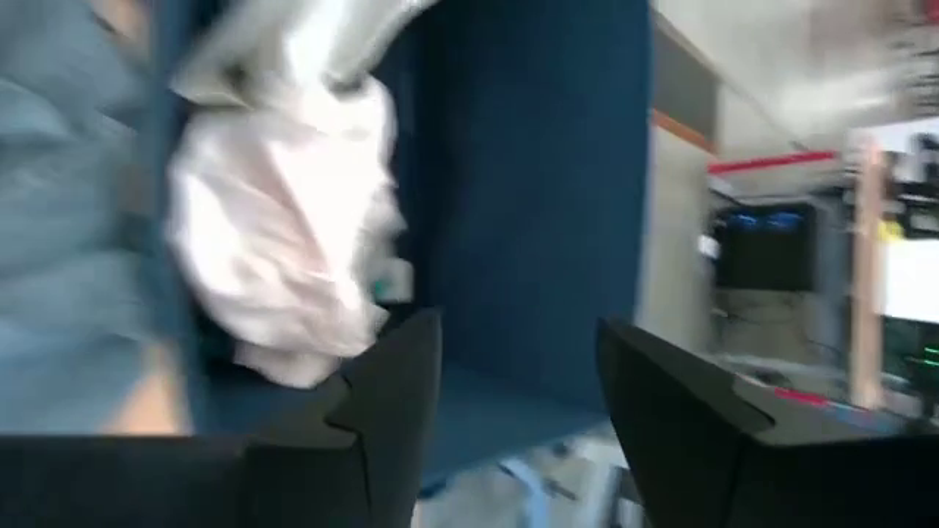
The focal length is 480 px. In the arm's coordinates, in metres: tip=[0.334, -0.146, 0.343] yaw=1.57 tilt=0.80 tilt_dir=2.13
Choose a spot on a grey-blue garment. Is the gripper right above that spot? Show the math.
Grey-blue garment: at (63, 156)
Going straight down, the gripper lands at: (198, 298)
Error right in the picture: about -0.082 m
Error up in the picture: about 0.099 m
Picture right, in the arm's axes = (cos(yaw), sin(yaw)) = (cos(1.57), sin(1.57)) = (0.001, 1.000)
Picture up, in the arm's axes = (-sin(yaw), cos(yaw)) = (-1.000, 0.001)
Move = error right * picture right + error up * picture up = -0.082 * (0.001, 1.000) + 0.099 * (-1.000, 0.001) = (-0.099, -0.082) m
Goal = tip + move = (0.334, -0.146) + (-0.099, -0.082) = (0.235, -0.228) m
Length of the move = sqrt((-0.099)^2 + (-0.082)^2) = 0.129 m
Lined up (within 0.02 m)? 0.129 >= 0.02, so no
